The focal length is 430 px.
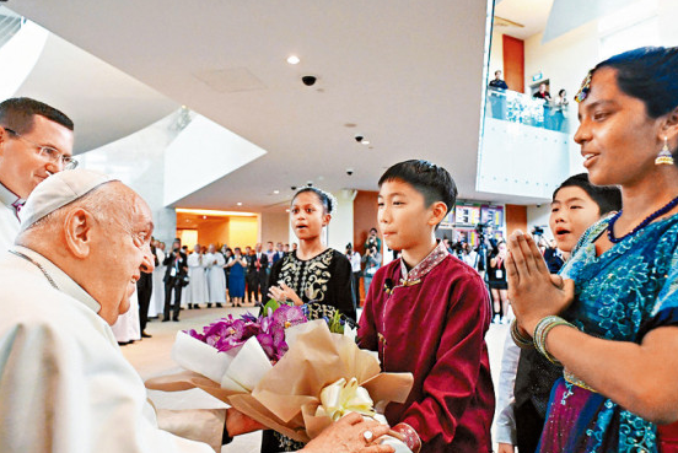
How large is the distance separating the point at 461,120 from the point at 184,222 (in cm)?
1752

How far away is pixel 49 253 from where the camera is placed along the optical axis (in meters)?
0.88

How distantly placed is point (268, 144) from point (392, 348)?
735 centimetres

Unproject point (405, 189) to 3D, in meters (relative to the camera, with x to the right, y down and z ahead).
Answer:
(0.22, -0.12, 1.44)

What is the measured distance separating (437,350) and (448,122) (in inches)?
239

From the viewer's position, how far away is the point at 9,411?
0.68 metres

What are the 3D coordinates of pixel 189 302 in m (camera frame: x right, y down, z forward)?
(-4.44, 2.28, 13.05)

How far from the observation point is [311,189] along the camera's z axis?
2726mm

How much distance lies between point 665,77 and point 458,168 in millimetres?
9782

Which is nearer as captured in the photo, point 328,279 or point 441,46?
point 328,279

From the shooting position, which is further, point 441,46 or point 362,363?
point 441,46

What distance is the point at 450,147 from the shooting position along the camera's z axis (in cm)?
833

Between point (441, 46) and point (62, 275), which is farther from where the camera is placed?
point (441, 46)

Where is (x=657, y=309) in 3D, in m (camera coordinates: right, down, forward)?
(0.47, 0.12, 0.62)

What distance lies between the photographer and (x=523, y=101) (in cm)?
1224

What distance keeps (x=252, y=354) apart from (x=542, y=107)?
1381 cm

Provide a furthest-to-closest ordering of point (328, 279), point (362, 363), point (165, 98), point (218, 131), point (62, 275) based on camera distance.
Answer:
point (218, 131) → point (165, 98) → point (328, 279) → point (362, 363) → point (62, 275)

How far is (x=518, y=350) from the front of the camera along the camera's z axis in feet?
5.29

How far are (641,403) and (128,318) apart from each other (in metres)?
6.83

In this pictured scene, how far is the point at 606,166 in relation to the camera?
774 millimetres

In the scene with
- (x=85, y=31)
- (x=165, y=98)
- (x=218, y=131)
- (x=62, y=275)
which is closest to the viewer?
(x=62, y=275)

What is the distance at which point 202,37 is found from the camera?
430 centimetres

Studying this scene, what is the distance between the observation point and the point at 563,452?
798 millimetres
